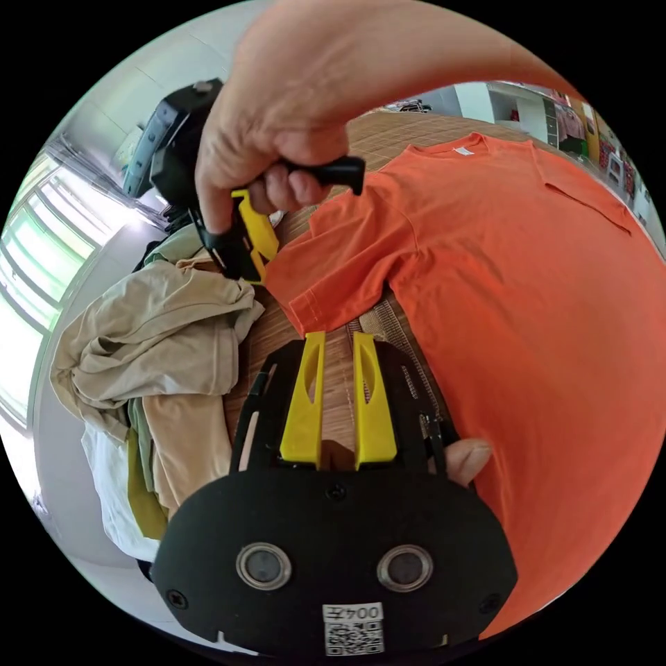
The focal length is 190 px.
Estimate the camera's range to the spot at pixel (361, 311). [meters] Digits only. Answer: 0.265
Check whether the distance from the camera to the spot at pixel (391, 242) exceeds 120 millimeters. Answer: Yep
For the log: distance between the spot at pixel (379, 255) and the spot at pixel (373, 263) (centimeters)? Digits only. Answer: 1.5
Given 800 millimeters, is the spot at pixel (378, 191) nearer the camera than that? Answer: Yep
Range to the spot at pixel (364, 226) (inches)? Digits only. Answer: 11.5
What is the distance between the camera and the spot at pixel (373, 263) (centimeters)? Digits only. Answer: 26.5
